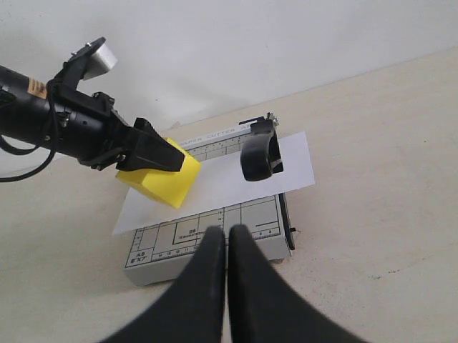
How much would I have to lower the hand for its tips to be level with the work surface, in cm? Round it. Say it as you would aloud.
Twenty-one centimetres
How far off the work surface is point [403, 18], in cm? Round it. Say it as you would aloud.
Seven centimetres
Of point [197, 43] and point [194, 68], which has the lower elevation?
Point [194, 68]
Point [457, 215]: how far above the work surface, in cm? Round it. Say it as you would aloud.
Zero centimetres
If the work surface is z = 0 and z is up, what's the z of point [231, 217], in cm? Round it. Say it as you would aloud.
Four centimetres
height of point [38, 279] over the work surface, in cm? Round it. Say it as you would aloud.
Zero centimetres
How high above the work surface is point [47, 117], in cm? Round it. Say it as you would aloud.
Twenty-one centimetres
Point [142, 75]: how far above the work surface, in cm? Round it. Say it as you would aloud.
Twelve centimetres
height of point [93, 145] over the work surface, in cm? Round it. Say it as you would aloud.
Seventeen centimetres
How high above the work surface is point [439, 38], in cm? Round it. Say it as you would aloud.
Two centimetres
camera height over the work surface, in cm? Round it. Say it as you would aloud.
Thirty centimetres
